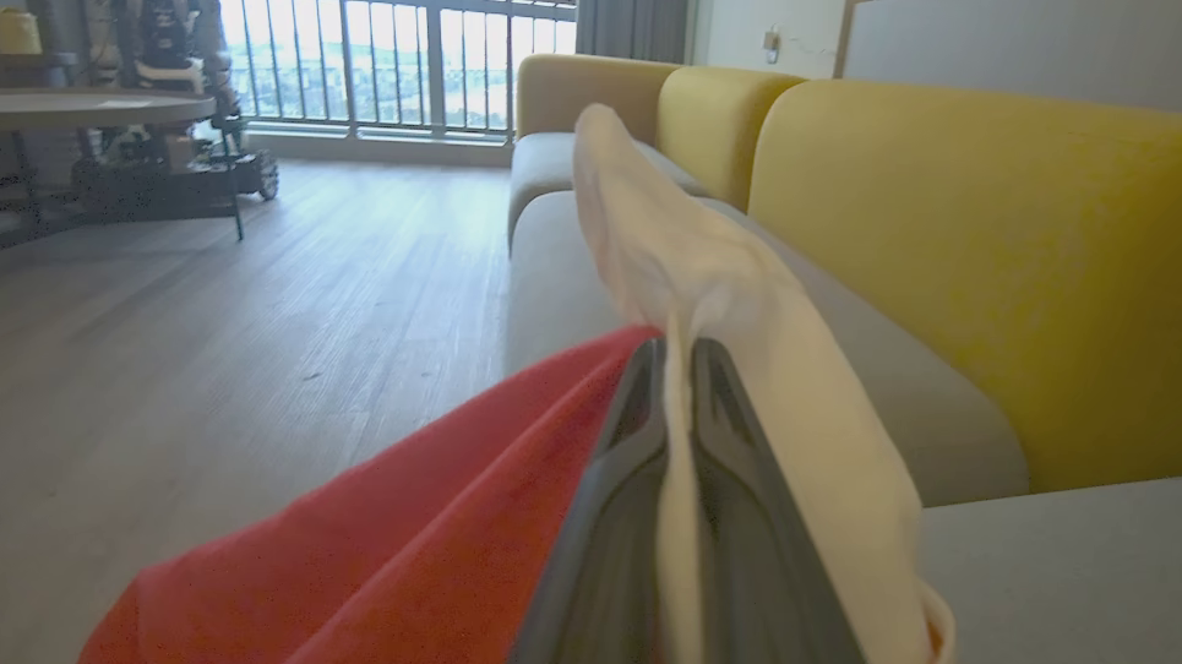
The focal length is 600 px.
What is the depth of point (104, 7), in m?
1.996
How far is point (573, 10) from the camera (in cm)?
353.2
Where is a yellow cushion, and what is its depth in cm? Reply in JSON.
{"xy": [1102, 246], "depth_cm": 63.2}
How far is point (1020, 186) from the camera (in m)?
0.745
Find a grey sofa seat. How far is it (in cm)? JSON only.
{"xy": [946, 424], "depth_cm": 68.2}
